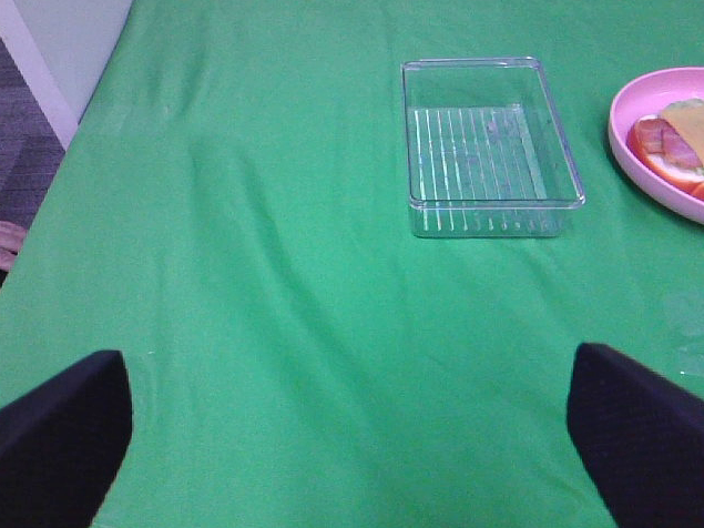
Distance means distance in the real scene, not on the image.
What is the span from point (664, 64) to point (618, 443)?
621 millimetres

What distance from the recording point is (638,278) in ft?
1.408

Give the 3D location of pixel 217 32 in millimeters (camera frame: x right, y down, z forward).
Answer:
(-162, -279, 652)

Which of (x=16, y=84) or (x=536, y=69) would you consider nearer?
(x=536, y=69)

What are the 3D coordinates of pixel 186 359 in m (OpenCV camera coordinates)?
(-0.118, 0.068, 0.394)

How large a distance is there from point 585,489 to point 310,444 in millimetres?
169

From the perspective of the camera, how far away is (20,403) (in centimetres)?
9.3

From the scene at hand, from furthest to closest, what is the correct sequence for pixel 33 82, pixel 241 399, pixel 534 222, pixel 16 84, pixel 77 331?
pixel 16 84, pixel 33 82, pixel 534 222, pixel 77 331, pixel 241 399

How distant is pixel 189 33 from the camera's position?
651 millimetres

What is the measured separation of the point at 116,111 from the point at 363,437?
0.419m

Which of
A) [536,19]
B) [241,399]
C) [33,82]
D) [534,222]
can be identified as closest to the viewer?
[241,399]

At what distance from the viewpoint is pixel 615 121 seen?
0.504 meters

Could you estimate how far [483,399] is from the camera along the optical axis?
1.226 ft

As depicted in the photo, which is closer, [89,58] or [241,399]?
[241,399]

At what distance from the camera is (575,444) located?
0.397 ft

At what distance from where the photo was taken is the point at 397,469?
0.348 m

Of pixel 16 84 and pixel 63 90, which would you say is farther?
pixel 16 84

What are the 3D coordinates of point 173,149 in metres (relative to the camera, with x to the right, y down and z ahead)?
(-0.173, -0.111, 0.527)

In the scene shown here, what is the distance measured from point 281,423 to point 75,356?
0.158m

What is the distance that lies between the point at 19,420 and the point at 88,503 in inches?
1.02

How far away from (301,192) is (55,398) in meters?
0.406

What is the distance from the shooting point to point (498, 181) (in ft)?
1.623

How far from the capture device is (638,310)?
0.412 metres
